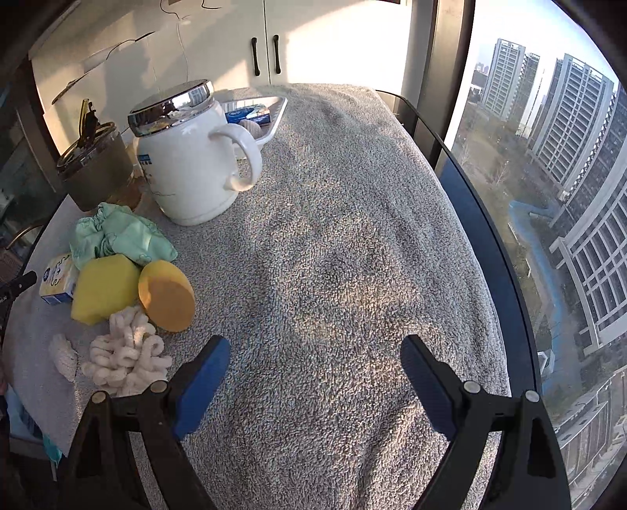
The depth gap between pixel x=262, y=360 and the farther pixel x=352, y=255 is 0.043 m.
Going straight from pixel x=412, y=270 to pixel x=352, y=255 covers 0.049 m.
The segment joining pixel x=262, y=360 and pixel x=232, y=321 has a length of 0.035 m.
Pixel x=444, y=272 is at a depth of 0.175 m.
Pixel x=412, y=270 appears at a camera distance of 0.177 m.
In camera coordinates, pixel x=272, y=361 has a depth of 0.141 m.
